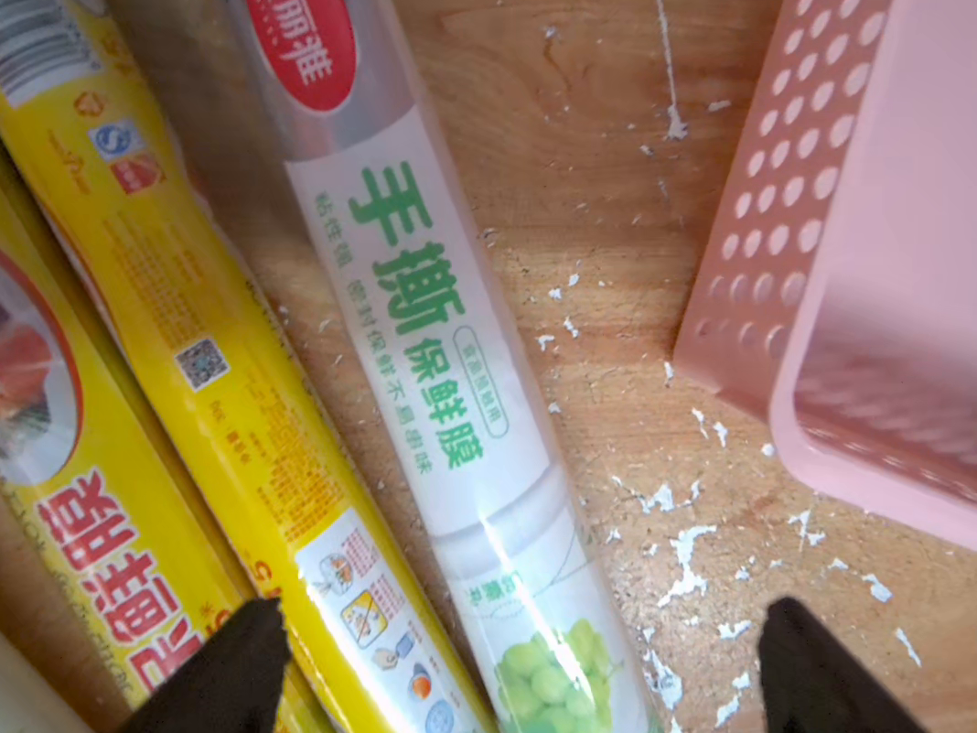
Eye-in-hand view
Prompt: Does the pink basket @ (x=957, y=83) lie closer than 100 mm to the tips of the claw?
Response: No

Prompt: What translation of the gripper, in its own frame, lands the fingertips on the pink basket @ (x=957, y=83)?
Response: 184 mm right, 41 mm up and 198 mm forward

